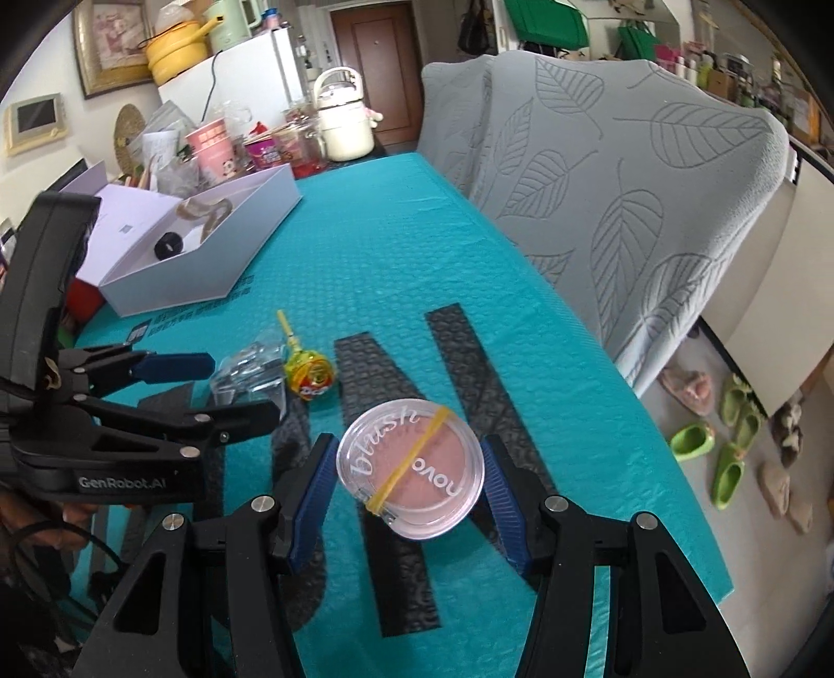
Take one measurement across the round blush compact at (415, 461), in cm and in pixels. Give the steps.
Real span ≈ 4.1 cm
Edges: (384, 499), (456, 414)
Apparent span = √((456 − 384)² + (499 − 414)²) = 111 px
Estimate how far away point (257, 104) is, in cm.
74.7
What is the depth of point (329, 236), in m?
0.30
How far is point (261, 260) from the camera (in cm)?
29.8
